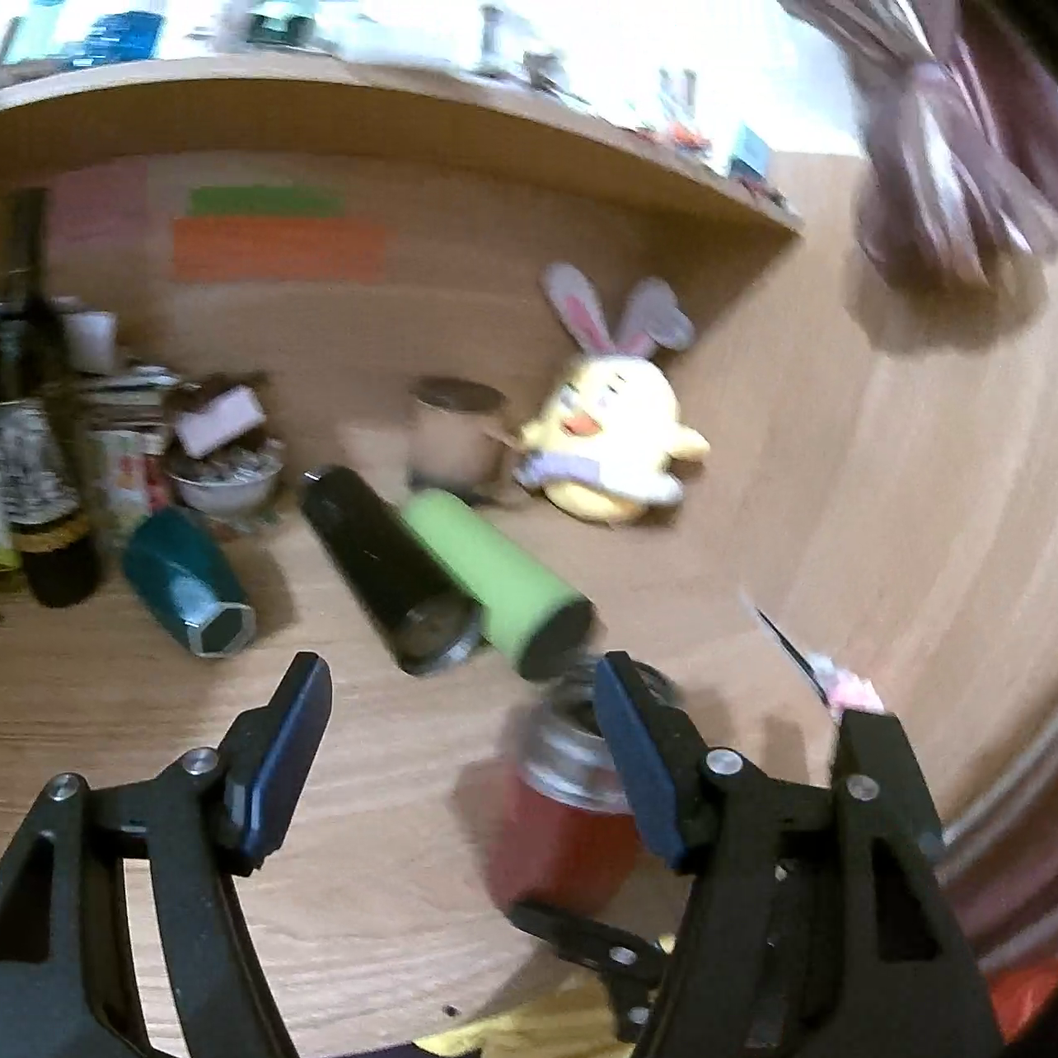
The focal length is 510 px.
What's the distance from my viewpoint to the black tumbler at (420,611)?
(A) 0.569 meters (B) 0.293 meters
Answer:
B
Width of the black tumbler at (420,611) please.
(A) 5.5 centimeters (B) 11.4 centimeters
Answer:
A
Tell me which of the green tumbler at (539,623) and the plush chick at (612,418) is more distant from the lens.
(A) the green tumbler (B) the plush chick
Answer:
B
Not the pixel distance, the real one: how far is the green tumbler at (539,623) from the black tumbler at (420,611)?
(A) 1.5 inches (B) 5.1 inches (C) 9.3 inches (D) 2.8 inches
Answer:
D
